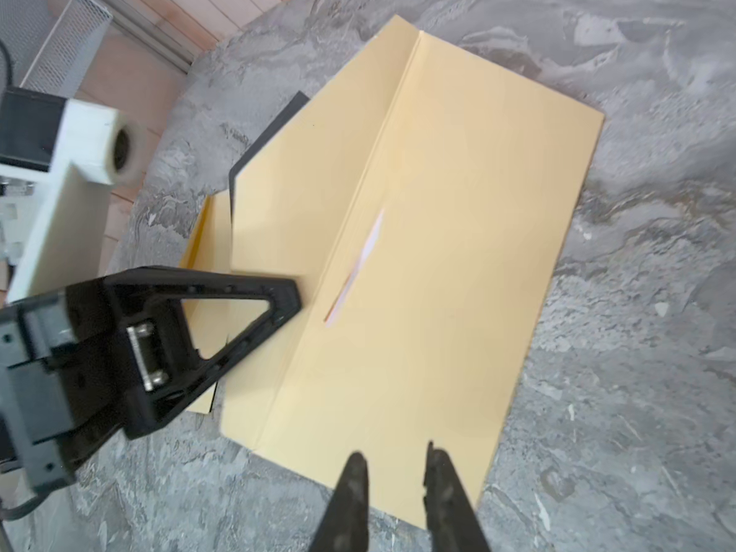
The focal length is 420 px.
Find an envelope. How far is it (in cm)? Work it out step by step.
Location: (406, 201)
Edge pixels: (291, 469), (469, 53)
Span in pixels = √((469 − 291)² + (469 − 53)²) = 452 px
Actual span ≈ 21.4 cm
Depth = focal length × actual span / span in pixels = 420 × 21.4 / 452 = 19.9 cm
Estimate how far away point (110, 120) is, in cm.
17.4
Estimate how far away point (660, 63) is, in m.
0.225
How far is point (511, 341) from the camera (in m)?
0.214
